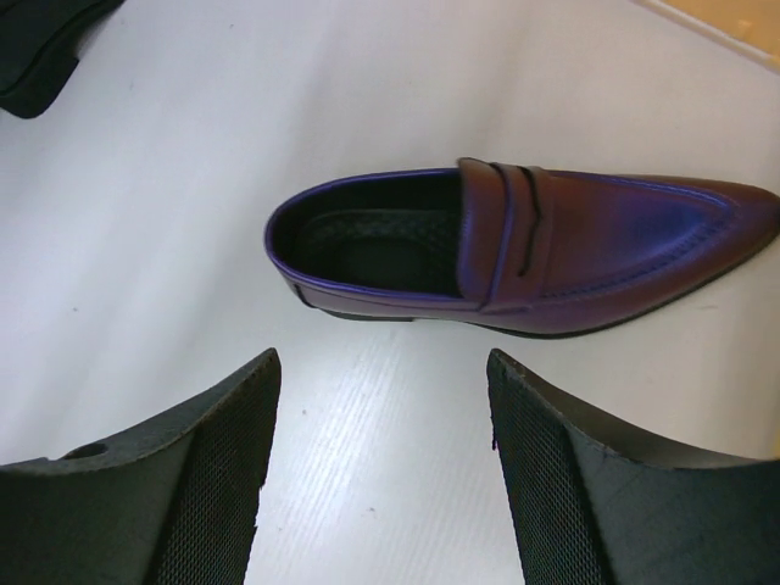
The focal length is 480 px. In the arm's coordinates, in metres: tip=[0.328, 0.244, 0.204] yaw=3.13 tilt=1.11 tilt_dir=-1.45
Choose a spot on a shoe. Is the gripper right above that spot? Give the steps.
Shoe: at (521, 250)
Going straight down, the gripper lands at: (454, 384)
Error right in the picture ≈ 0.049 m
Error up in the picture ≈ 0.069 m
Picture right, in the arm's axes = (cos(yaw), sin(yaw)) = (cos(3.13), sin(3.13)) = (-1.000, 0.012)
Picture up, in the arm's axes = (-sin(yaw), cos(yaw)) = (-0.012, -1.000)
Move = error right × picture right + error up × picture up = 0.049 × (-1.000, 0.012) + 0.069 × (-0.012, -1.000) = (-0.050, -0.068) m
Target = tip + move = (0.328, 0.244) + (-0.050, -0.068) = (0.278, 0.176) m
Distance to move = √((-0.050)² + (-0.068)²) = 0.084 m
Lined up (within 0.02 m)? 0.084 ≥ 0.02, so no
